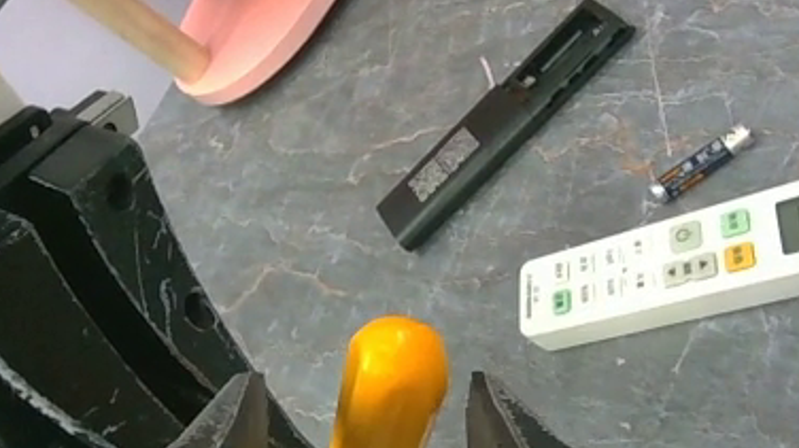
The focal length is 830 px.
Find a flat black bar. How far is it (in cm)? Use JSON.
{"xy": [511, 122], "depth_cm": 39.9}
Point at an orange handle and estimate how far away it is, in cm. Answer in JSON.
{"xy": [381, 427], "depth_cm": 13.5}
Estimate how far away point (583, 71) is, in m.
0.388
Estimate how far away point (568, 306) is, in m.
0.324
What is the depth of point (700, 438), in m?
0.290
